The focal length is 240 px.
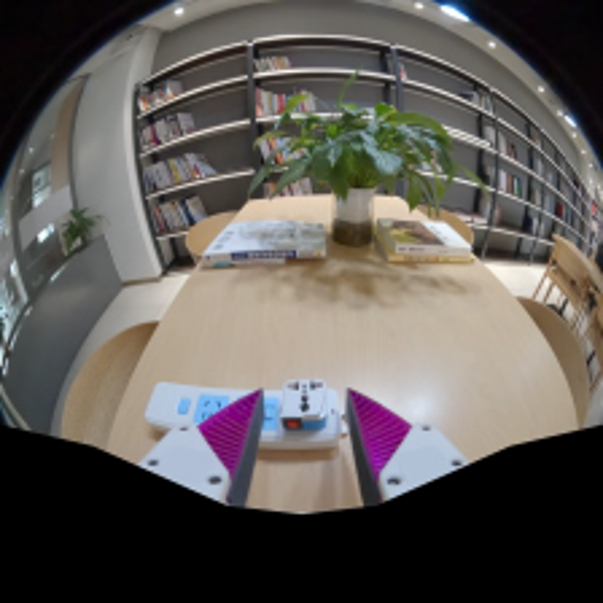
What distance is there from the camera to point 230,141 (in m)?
1.58

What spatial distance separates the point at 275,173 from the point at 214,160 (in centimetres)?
59.4

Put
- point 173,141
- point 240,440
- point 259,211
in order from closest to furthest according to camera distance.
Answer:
1. point 240,440
2. point 259,211
3. point 173,141

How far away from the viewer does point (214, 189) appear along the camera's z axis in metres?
1.87

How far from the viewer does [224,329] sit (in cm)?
32.5

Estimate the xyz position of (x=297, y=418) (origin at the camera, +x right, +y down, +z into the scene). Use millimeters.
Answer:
(-3, 88, 160)

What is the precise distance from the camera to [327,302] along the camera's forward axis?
0.36 metres

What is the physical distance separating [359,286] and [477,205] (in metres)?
2.43

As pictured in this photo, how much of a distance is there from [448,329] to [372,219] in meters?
0.31

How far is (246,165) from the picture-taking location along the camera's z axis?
1.73m

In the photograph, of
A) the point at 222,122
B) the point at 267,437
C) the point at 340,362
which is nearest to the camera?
the point at 267,437

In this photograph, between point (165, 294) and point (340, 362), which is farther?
point (165, 294)

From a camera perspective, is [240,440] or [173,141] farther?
[173,141]

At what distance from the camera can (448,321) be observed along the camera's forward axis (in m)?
0.30

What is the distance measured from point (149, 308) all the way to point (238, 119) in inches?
68.86

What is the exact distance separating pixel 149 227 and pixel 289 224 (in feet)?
6.25

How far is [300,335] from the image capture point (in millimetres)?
309

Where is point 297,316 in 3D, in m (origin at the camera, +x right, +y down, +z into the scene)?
(-0.007, 0.022, 0.339)

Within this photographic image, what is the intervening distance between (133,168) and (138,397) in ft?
6.92

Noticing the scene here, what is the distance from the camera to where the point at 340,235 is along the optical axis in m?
0.51

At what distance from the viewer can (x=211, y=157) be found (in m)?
1.66

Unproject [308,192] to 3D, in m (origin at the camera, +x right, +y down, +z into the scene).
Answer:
(0.047, -0.818, 1.653)

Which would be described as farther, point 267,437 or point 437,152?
point 437,152
